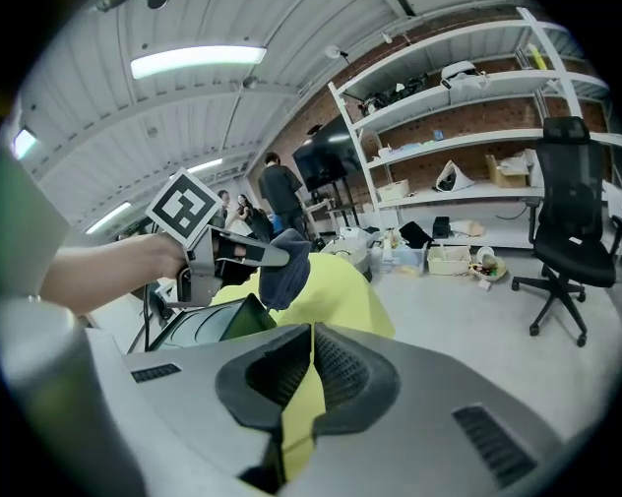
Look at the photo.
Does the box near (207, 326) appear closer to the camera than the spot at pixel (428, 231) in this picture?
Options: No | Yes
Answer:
Yes
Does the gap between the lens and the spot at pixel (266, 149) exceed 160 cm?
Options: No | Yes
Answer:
Yes
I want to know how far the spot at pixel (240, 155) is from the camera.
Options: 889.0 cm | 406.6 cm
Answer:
406.6 cm
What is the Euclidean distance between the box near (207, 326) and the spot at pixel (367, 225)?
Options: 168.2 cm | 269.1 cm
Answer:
269.1 cm
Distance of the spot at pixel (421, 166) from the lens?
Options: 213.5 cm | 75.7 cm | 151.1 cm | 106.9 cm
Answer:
151.1 cm
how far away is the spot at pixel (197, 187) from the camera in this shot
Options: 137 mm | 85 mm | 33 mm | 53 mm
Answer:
137 mm
